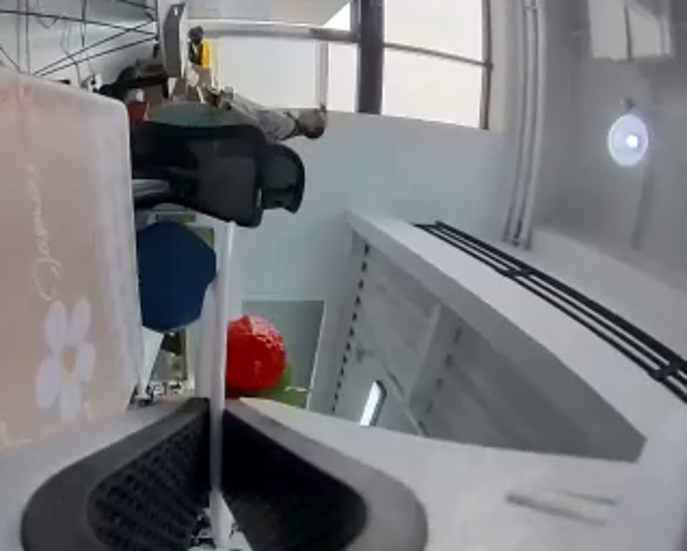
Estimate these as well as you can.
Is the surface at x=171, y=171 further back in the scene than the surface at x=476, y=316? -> No
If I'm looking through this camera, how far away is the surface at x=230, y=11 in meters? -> 2.52
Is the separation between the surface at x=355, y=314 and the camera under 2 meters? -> No
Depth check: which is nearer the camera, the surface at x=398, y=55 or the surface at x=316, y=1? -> surface at x=316, y=1
